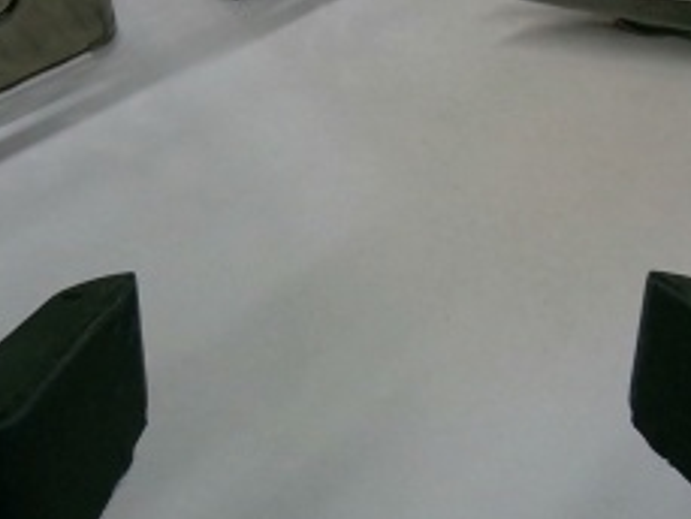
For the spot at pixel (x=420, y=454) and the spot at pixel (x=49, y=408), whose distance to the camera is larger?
the spot at pixel (x=420, y=454)

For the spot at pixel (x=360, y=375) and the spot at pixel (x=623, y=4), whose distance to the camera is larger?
the spot at pixel (x=623, y=4)

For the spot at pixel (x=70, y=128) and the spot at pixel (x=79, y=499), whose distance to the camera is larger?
the spot at pixel (x=70, y=128)

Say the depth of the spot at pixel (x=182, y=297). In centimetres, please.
about 20.3 cm

